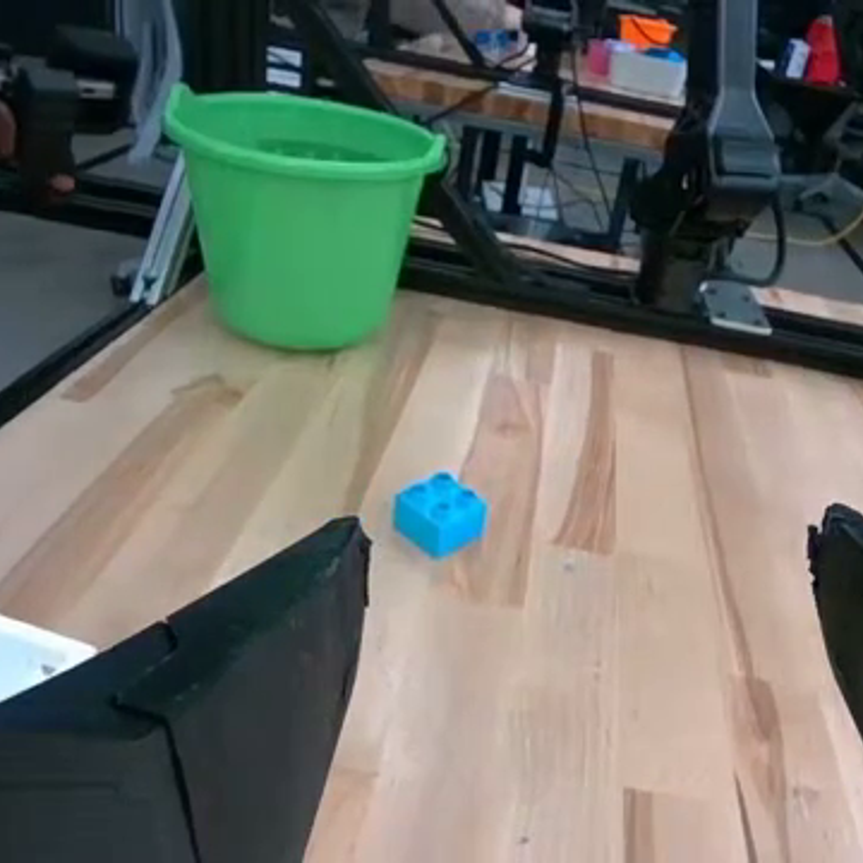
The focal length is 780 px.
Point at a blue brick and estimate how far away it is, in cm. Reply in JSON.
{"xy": [442, 511], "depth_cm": 36.5}
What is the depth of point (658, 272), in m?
0.61
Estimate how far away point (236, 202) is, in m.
0.44
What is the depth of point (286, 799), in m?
0.08
